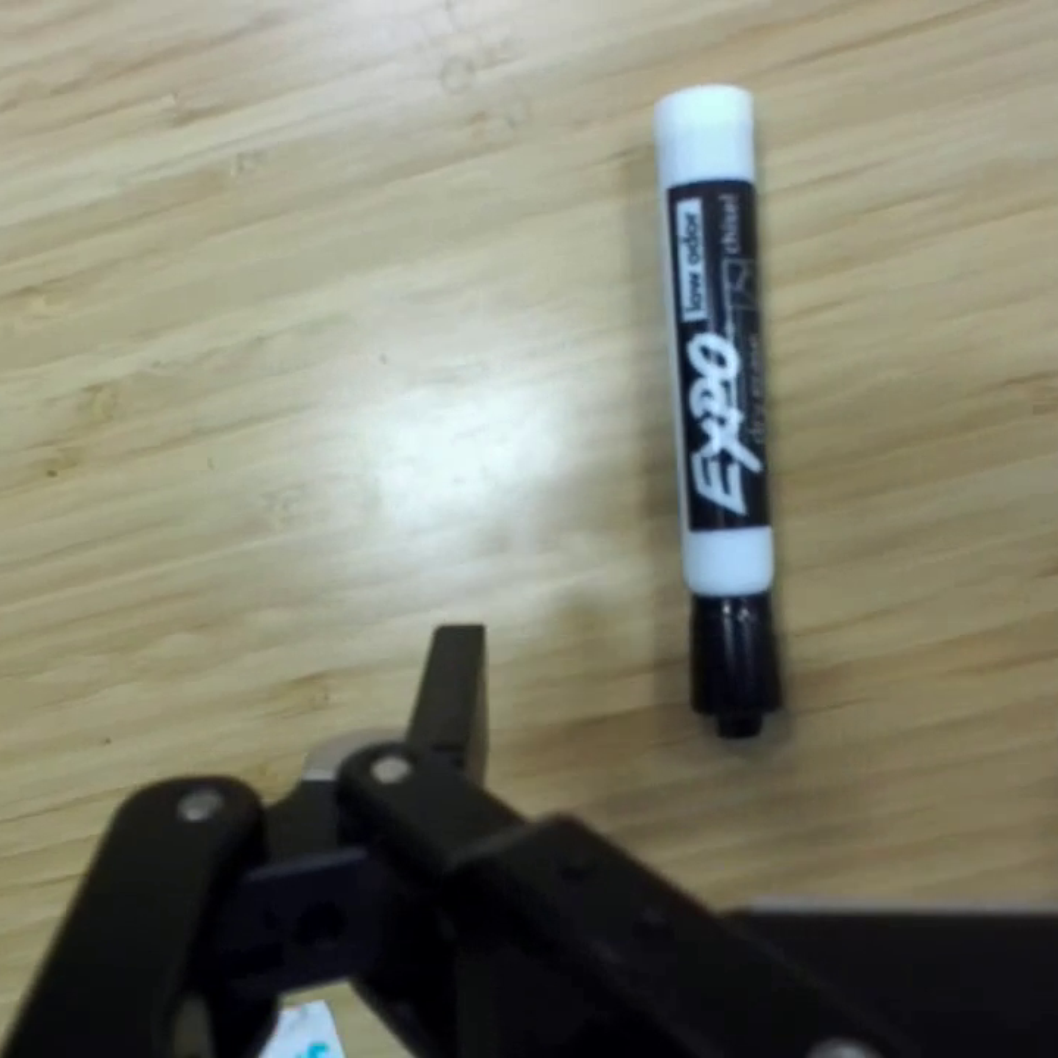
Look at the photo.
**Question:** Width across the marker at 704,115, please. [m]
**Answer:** Just about 0.016 metres.

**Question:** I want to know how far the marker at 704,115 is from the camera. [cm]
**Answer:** 19.7 centimetres from the camera.

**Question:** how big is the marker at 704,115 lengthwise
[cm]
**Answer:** Looks like 12.2 centimetres.

